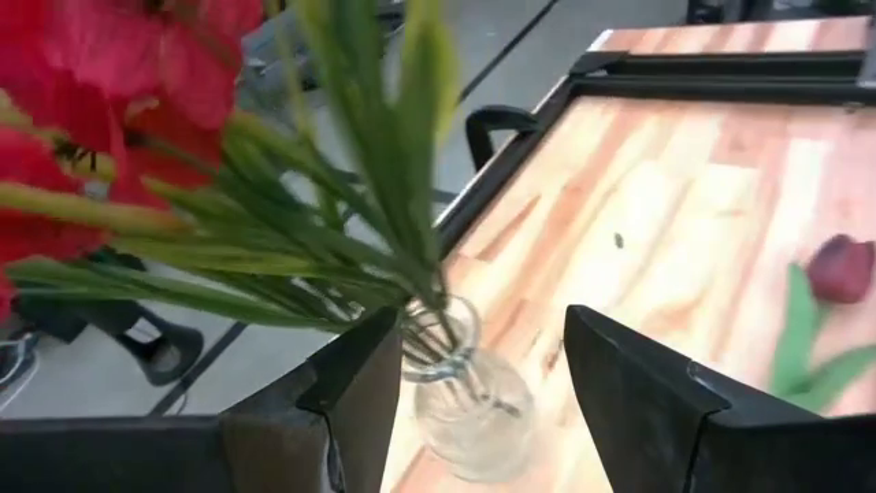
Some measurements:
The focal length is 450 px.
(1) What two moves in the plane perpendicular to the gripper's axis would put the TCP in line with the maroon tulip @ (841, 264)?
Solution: 244 mm to the right; 49 mm down
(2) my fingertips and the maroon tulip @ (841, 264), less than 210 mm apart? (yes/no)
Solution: No
